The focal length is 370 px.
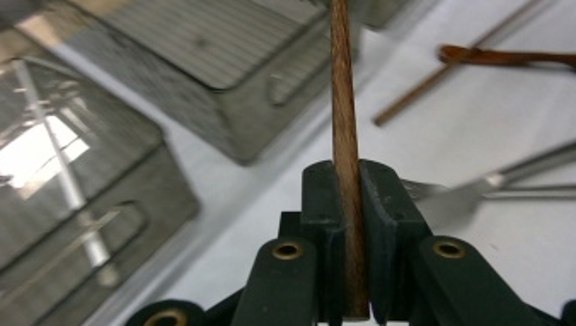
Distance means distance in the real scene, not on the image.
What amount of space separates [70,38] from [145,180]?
0.697ft

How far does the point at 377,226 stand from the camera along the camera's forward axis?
0.262 ft

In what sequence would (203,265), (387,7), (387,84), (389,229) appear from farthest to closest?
(387,7)
(387,84)
(203,265)
(389,229)

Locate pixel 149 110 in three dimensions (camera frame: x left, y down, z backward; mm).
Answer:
(111, -43, -307)

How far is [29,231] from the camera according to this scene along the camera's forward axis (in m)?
0.252

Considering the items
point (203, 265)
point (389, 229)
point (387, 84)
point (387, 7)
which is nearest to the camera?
point (389, 229)

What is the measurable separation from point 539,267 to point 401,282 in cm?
18.7

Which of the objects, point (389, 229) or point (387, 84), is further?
point (387, 84)

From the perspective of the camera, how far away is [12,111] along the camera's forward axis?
315mm

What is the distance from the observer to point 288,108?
26.6cm

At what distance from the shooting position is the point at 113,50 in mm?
278

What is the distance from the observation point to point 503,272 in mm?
210

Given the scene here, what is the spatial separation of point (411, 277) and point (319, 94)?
0.770 feet

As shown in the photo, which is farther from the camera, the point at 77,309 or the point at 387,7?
the point at 387,7

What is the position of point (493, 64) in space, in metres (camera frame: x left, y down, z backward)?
(-0.175, -0.084, -0.301)

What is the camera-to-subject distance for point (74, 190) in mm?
264

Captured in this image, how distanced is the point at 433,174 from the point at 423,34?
0.151m

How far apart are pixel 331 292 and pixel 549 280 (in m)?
0.197

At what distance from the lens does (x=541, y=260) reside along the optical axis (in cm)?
21.1

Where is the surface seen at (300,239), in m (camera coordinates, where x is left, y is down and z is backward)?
(-0.003, 0.016, -0.075)

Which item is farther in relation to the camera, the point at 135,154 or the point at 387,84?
the point at 387,84

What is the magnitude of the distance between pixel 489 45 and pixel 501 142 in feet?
0.357

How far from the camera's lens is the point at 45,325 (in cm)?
19.2
